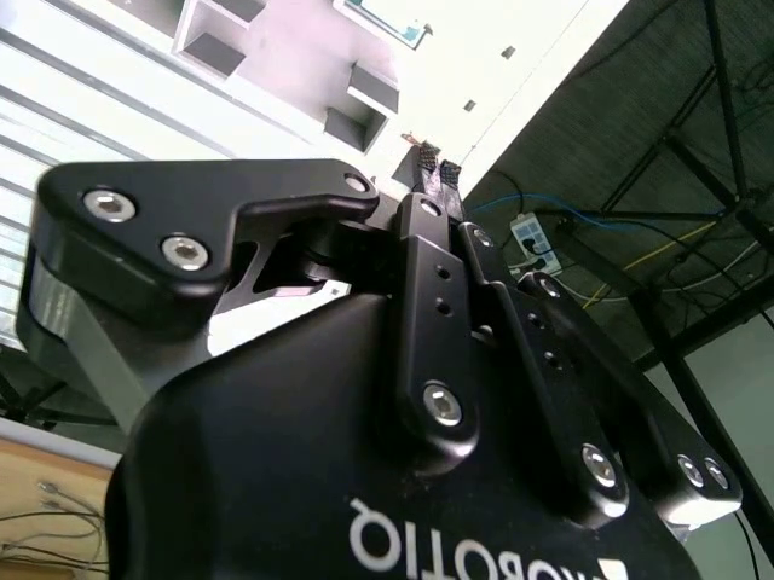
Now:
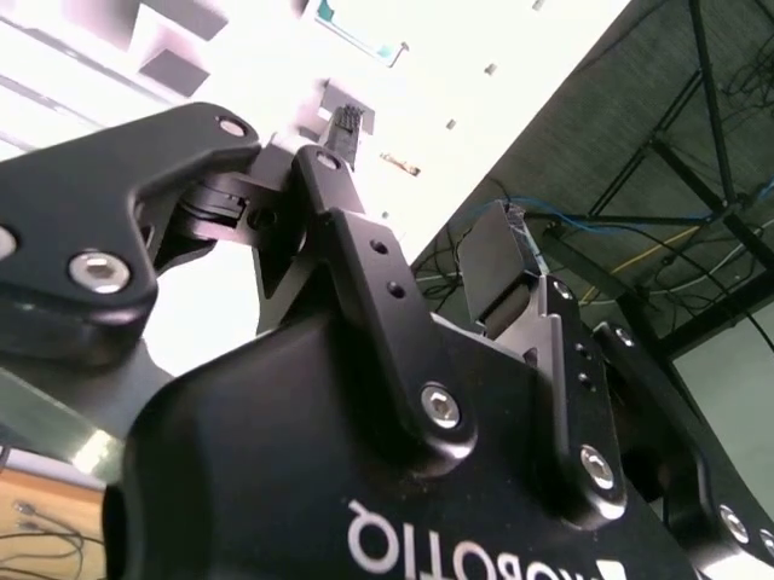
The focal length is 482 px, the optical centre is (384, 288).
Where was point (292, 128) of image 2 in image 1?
[322, 107]
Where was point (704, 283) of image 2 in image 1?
[718, 280]
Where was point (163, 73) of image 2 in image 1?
[202, 54]
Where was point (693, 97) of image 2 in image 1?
[707, 93]
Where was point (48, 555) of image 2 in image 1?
[69, 535]
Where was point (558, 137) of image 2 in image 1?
[571, 133]
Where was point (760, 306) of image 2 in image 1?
[771, 302]
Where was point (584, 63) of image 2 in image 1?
[598, 59]
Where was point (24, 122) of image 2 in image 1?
[75, 100]
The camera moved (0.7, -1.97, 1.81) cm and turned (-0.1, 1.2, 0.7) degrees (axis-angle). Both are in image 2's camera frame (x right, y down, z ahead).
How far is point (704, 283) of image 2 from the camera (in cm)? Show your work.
Match in image 1: (718, 280)
Lens distortion: small
With the camera's turn undone = (718, 280) rotated by (0.1, -1.2, -0.7) degrees = (703, 275)
Parallax in y = 275 - 283 = -8 px, too small to triangulate
Depth ~ 144.3 cm
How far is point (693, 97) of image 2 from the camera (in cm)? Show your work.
Match in image 1: (707, 93)
Lens distortion: small
With the camera's turn undone = (707, 93) rotated by (0.1, -1.2, -0.7) degrees = (690, 91)
Parallax in y = 91 - 97 = -6 px, too small to triangulate
Depth ~ 108.2 cm
